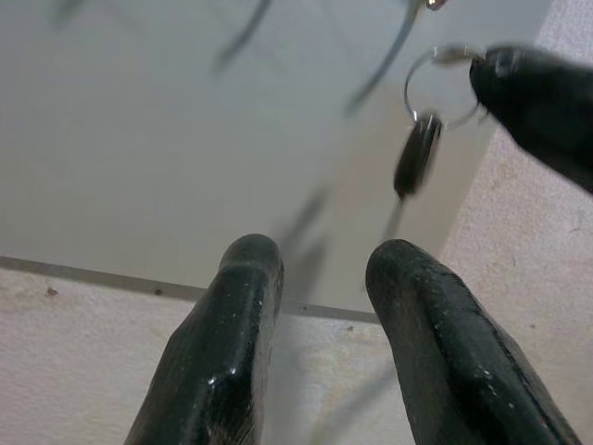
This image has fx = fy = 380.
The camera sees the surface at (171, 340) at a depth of 6.7 cm.
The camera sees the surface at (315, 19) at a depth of 15.8 cm.
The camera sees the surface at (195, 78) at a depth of 15.8 cm.
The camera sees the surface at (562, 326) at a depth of 27.2 cm.
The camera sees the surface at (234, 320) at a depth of 6.4 cm.
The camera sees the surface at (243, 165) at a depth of 17.5 cm.
